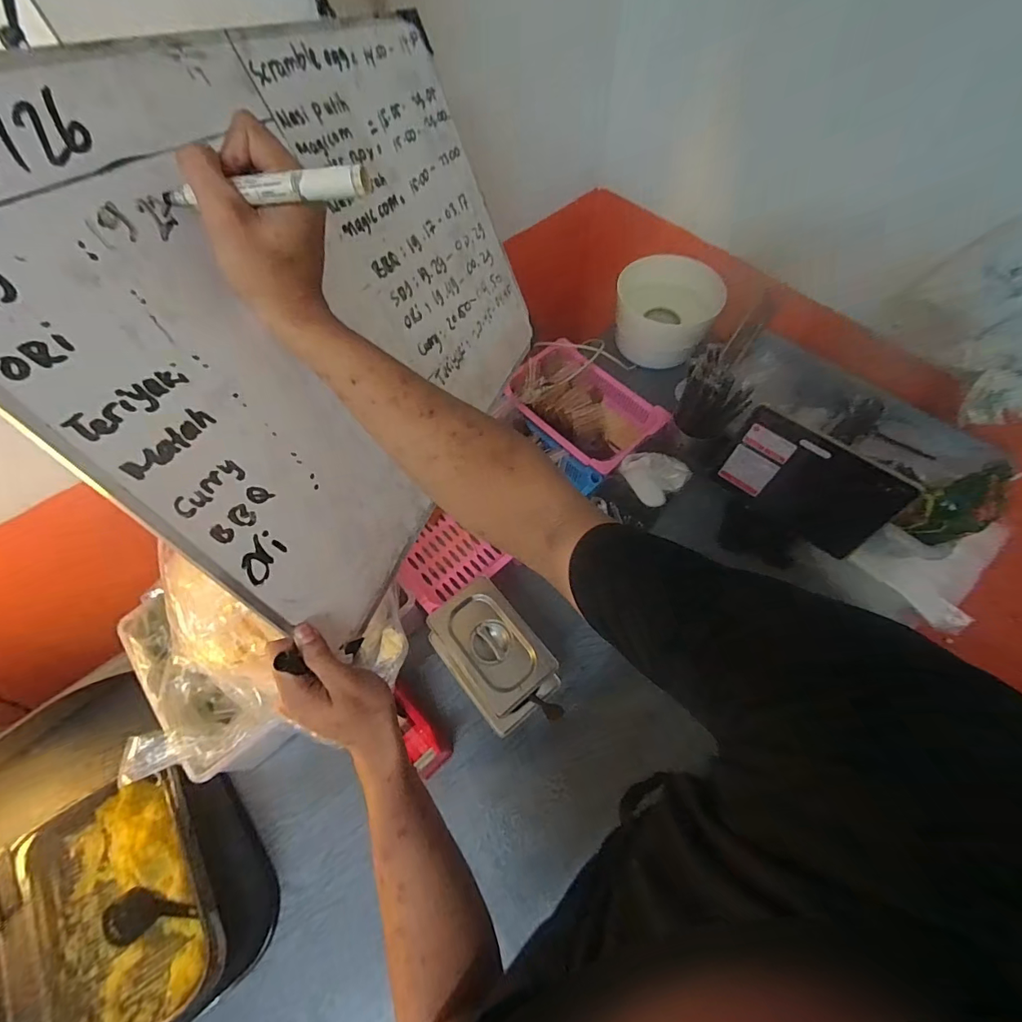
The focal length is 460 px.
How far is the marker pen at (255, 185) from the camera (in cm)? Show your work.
Edges: (164, 196), (370, 182)
Physical span parallel to the image plane ≈ 12.3 cm
Apparent span = √((370 − 164)² + (196 − 182)²) = 206 px
Depth = focal length × physical span ÷ apparent span = 460 × 12.3 ÷ 206 = 27.5 cm
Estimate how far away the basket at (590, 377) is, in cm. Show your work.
Edges: (525, 360), (639, 446)
Physical span parallel to the image plane ≈ 28.7 cm
Apparent span = √((639 − 525)² + (446 − 360)²) = 143 px
Depth = focal length × physical span ÷ apparent span = 460 × 28.7 ÷ 143 = 92.3 cm
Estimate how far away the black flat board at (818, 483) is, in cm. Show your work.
Edges: (740, 430), (897, 516)
Physical span parallel to the image plane ≈ 28.5 cm
Apparent span = √((897 − 740)² + (516 − 430)²) = 179 px
Depth = focal length × physical span ÷ apparent span = 460 × 28.5 ÷ 179 = 73.2 cm
